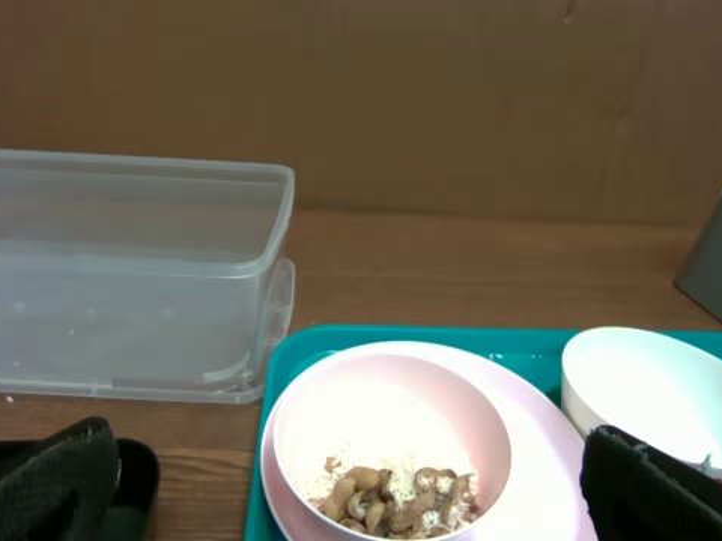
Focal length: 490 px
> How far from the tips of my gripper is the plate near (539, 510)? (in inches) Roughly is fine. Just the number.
8
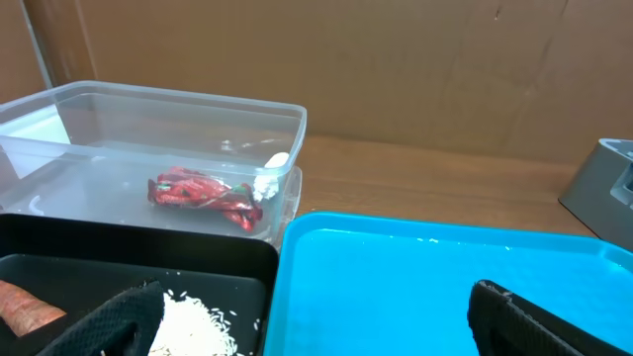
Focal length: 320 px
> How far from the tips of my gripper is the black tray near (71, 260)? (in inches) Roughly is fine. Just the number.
12
